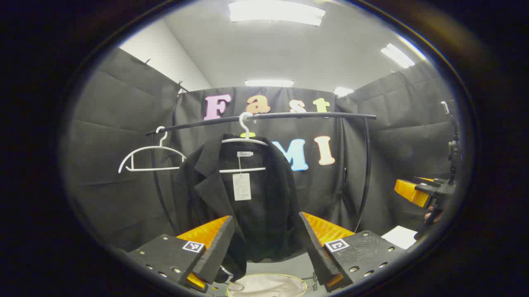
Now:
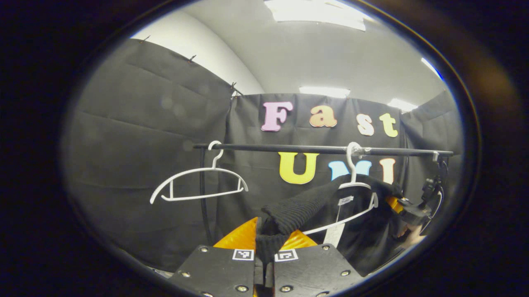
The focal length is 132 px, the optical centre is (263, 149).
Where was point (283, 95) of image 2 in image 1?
[223, 89]
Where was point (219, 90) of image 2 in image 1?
[166, 88]
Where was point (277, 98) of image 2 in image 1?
[217, 92]
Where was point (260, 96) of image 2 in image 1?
[203, 92]
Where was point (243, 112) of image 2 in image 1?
[187, 107]
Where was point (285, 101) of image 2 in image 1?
[224, 94]
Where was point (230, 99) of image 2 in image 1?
[176, 96]
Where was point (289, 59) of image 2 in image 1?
[235, 55]
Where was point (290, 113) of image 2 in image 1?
[229, 104]
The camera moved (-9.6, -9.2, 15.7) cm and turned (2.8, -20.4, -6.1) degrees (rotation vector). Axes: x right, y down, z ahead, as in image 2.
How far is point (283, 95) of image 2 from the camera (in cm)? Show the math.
Match in image 1: (223, 89)
Lens distortion: too large to triangulate
Depth by eye ~ 119.1 cm
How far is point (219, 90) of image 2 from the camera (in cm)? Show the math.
Match in image 1: (166, 88)
Lens distortion: too large to triangulate
Depth by eye ~ 117.5 cm
